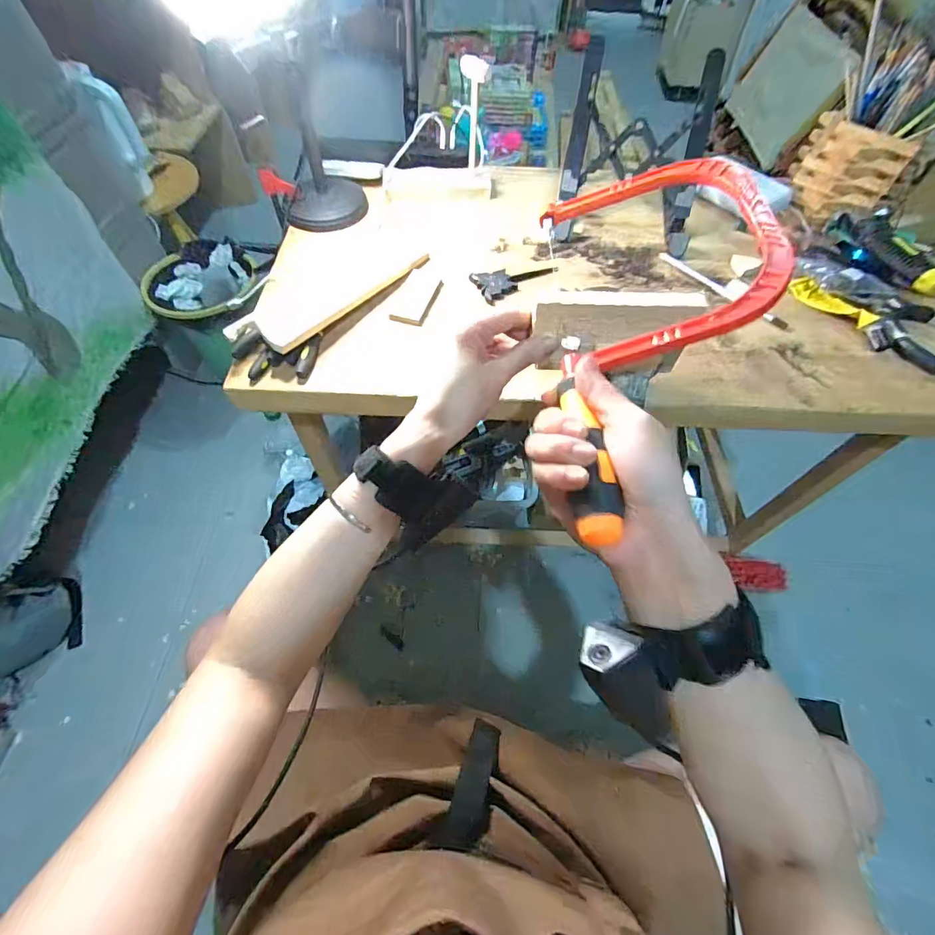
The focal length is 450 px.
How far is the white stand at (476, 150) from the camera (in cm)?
57.1
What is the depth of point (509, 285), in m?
0.519
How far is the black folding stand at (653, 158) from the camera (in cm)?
55.5
